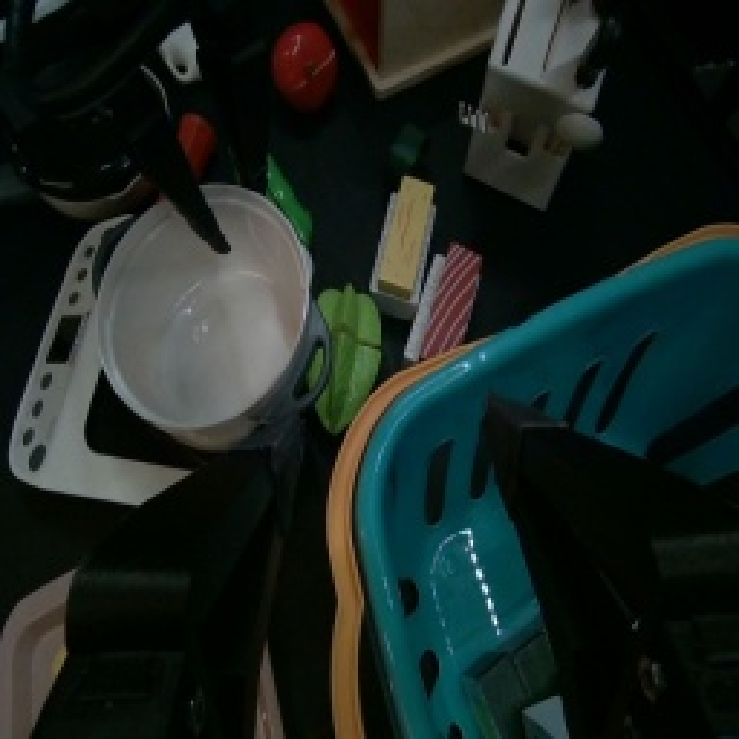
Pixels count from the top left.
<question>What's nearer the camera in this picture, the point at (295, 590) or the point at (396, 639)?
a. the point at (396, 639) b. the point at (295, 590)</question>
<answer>a. the point at (396, 639)</answer>
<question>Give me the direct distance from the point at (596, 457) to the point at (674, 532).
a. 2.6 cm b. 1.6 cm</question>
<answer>a. 2.6 cm</answer>
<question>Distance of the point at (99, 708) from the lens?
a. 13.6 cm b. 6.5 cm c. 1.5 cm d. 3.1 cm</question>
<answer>b. 6.5 cm</answer>
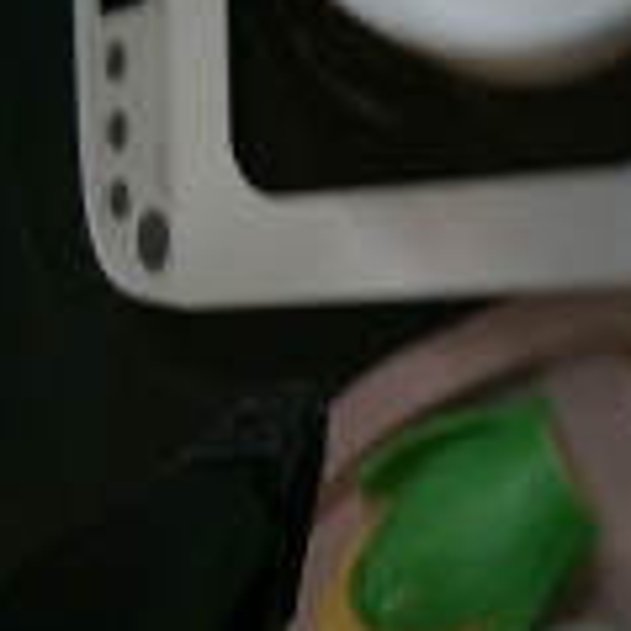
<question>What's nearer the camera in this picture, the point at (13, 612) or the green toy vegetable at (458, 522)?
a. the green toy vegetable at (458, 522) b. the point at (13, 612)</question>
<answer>b. the point at (13, 612)</answer>
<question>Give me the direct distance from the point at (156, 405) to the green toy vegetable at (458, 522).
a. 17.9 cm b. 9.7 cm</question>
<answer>b. 9.7 cm</answer>
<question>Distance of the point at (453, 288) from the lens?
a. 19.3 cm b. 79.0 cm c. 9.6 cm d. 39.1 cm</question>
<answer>a. 19.3 cm</answer>
